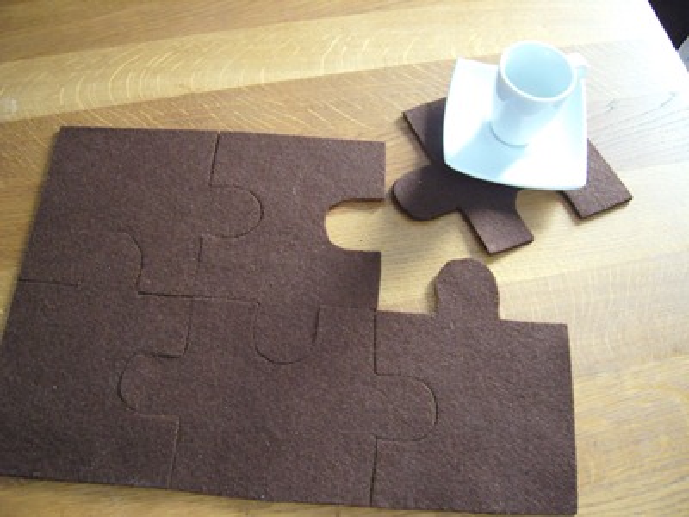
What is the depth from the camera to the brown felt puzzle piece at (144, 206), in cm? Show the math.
Opposite edges: (36, 210), (262, 210)
Actual size across the view ≈ 18.5 cm
Size in pixels = 262 − 36 = 226 px
Focal length ≈ 680 px
Distance from the camera = focal length × actual size / size in pixels = 680 × 18.5 / 226 = 55.7 cm
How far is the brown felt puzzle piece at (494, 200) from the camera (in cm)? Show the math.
Opposite edges: (406, 123), (631, 195)
Actual size across the view ≈ 20.0 cm
Size in pixels = √((631 − 406)² + (195 − 123)²) = 236 px
Distance from the camera = focal length × actual size / size in pixels = 680 × 20.0 / 236 = 57.6 cm
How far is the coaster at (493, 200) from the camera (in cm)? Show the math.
Opposite edges: (409, 128), (632, 198)
Actual size across the view ≈ 19.8 cm
Size in pixels = √((632 − 409)² + (198 − 128)²) = 234 px
Distance from the camera = focal length × actual size / size in pixels = 680 × 19.8 / 234 = 57.5 cm
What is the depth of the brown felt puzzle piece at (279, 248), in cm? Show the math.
Opposite edges: (289, 136), (289, 363)
Actual size across the view ≈ 18.2 cm
Size in pixels = 363 − 136 = 227 px
Distance from the camera = focal length × actual size / size in pixels = 680 × 18.2 / 227 = 54.5 cm
